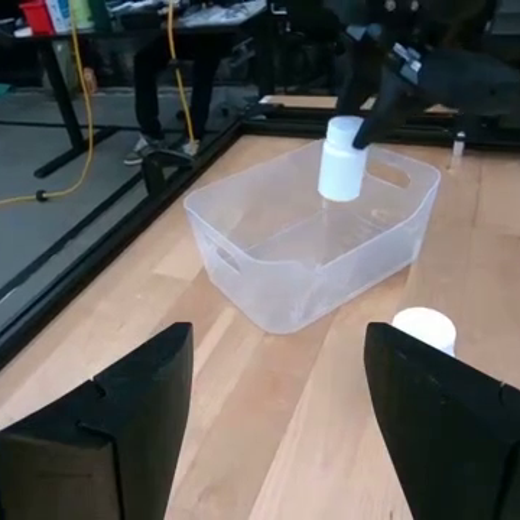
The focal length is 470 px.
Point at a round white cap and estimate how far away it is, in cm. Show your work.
Pixel: (421, 322)
Edges: (401, 312), (454, 338)
Span in pixels = √((454 − 401)² + (338 − 312)²) = 59 px
Physical span ≈ 3.3 cm
Distance = focal length × physical span ÷ span in pixels = 470 × 3.3 ÷ 59 = 26.3 cm
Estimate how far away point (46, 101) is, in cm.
423.5
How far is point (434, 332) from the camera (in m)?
0.275
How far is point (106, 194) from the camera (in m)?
2.597
